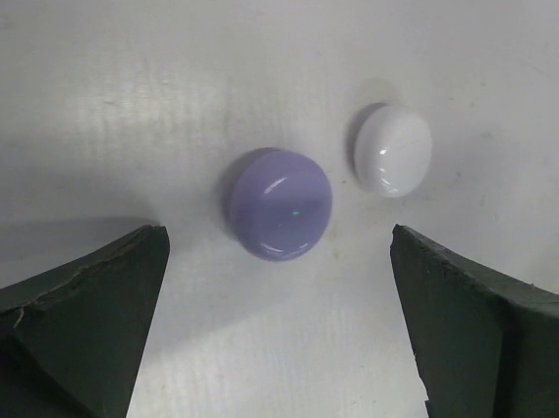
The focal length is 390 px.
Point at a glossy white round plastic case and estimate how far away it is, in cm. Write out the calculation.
Pixel: (395, 142)
Endpoints: (380, 190), (407, 108)
Span in pixels = sqrt((407 - 380)^2 + (190 - 108)^2) = 86 px
True span ≈ 4.5 cm
Depth = focal length * true span / span in pixels = 390 * 4.5 / 86 = 20.4 cm
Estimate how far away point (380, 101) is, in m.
0.210
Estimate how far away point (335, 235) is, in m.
0.209
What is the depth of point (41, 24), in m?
0.120
